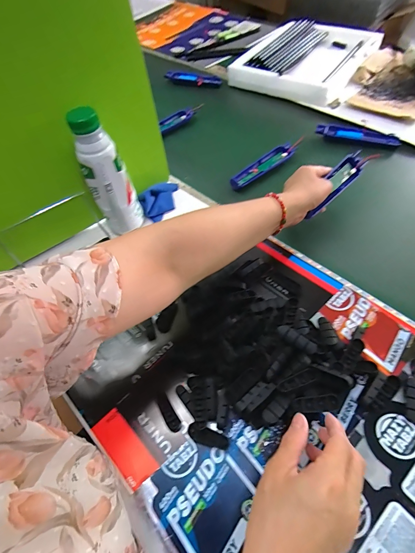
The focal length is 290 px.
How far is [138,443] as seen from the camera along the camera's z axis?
0.333m

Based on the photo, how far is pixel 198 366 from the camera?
1.188 ft

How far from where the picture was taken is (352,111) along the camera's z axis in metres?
0.713

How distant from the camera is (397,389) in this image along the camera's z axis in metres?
0.345

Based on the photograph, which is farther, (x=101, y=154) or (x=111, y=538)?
(x=101, y=154)

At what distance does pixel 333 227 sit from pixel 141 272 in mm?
406

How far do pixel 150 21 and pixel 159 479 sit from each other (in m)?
1.590

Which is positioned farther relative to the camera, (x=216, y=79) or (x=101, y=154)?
(x=216, y=79)

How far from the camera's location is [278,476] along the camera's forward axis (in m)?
0.246

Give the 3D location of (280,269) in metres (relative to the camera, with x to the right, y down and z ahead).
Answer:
(0.112, -0.011, 0.449)

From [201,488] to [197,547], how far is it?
1.77 inches

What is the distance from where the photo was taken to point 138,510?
0.966 feet

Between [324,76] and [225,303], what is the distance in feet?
2.420

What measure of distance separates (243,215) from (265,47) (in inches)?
31.98

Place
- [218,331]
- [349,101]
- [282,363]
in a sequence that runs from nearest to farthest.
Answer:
[282,363] < [218,331] < [349,101]

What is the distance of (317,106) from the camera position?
73.4 centimetres

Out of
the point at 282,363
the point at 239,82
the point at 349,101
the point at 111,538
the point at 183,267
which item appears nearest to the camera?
the point at 111,538

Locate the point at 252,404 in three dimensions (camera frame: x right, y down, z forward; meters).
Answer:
(0.049, 0.138, 0.316)

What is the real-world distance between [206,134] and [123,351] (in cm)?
60.1

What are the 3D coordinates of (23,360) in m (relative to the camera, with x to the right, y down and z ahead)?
(-0.129, 0.059, 0.206)

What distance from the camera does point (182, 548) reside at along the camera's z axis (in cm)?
27.7

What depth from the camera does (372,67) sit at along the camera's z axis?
2.607 feet

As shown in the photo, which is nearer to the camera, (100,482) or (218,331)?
(100,482)
